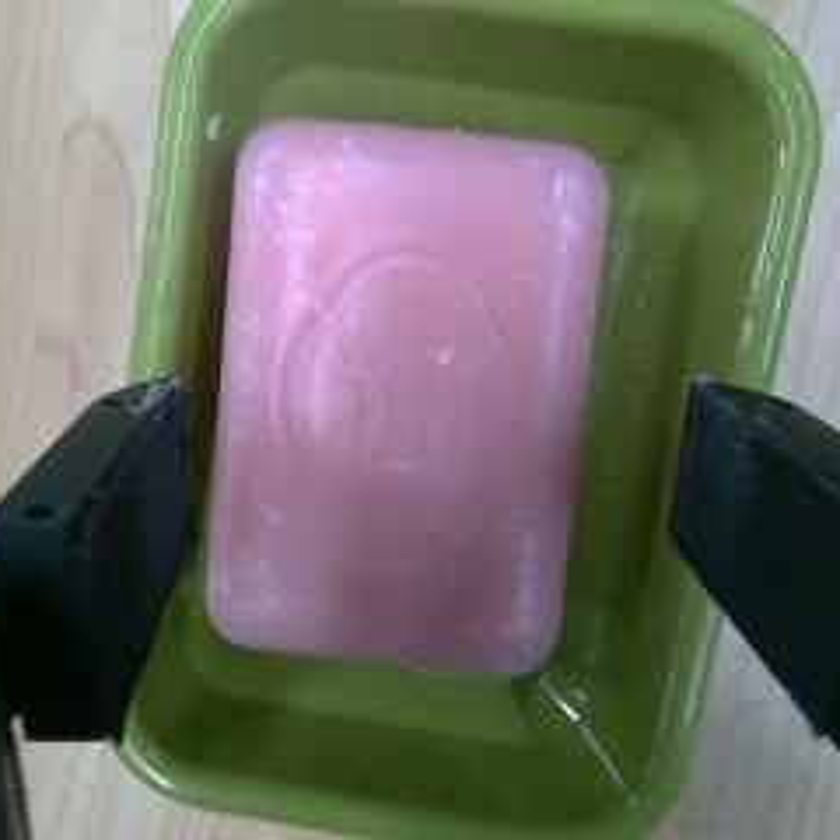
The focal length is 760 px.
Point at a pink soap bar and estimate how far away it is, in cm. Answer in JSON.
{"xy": [414, 260], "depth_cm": 10.2}
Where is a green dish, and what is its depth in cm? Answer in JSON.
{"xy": [344, 747], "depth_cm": 12.7}
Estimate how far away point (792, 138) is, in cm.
10.3
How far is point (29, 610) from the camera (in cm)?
6.8
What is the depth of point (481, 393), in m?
0.10
